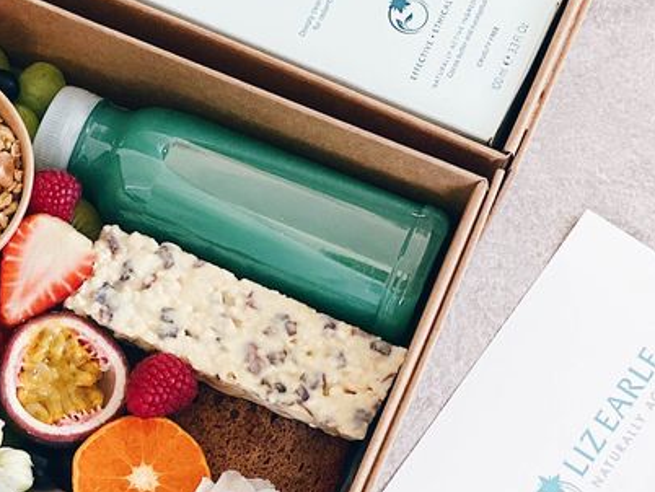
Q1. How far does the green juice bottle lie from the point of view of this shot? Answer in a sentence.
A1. The distance from the camera to the green juice bottle is 0.695 meters.

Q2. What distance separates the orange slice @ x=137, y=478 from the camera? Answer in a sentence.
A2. The distance from the camera to the orange slice @ x=137, y=478 comes out to 0.680 meters.

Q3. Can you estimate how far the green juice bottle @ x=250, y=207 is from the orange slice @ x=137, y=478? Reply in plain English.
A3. Straight-line distance, the orange slice @ x=137, y=478 to the green juice bottle @ x=250, y=207: 0.109 meters.

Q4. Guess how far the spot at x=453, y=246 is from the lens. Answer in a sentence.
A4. As far as I can tell, the spot at x=453, y=246 is 0.666 meters from the camera.

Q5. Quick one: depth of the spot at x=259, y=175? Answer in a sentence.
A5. The distance from the camera to the spot at x=259, y=175 comes out to 0.697 meters.

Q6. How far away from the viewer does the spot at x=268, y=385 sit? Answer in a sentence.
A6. Looking through the camera, the spot at x=268, y=385 is about 0.681 meters away.

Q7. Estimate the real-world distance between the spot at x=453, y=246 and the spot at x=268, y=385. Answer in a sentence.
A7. The distance of the spot at x=453, y=246 from the spot at x=268, y=385 is about 0.084 meters.

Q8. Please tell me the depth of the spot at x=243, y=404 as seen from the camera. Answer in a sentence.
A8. The spot at x=243, y=404 lies at roughly 0.701 meters from the camera.

